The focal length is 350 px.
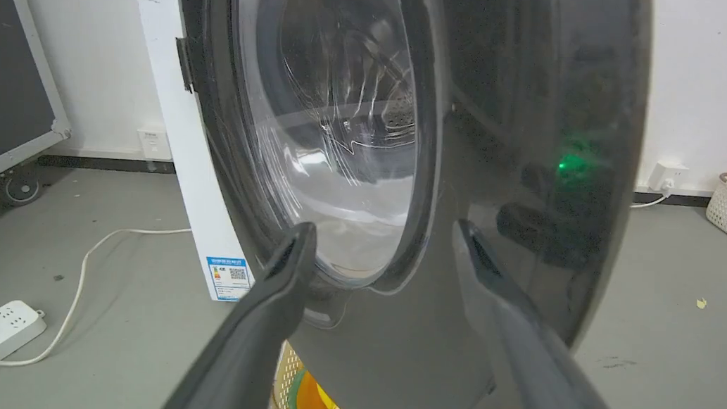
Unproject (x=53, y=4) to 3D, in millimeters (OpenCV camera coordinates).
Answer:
(-814, -526, 916)

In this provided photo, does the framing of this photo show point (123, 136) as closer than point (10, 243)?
No

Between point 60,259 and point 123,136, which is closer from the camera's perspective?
point 60,259

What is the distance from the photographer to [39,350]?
614 mm

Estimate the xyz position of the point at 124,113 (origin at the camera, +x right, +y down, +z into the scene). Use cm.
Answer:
(-72.1, -27.3, 107.1)

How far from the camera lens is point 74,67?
1005 mm

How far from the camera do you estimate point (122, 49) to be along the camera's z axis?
97.2cm

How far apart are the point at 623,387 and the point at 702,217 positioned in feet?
2.950

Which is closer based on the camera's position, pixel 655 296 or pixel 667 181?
pixel 655 296

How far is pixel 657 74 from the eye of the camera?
35.18 inches

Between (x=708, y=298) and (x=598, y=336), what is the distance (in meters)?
0.375

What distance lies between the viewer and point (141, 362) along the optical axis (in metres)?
0.602

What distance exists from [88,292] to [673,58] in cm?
156.5

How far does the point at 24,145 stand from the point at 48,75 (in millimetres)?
206

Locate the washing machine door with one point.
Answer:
[522,143]

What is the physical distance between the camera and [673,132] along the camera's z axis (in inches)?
38.68

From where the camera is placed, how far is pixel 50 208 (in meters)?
0.996

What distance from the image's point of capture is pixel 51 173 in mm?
1154
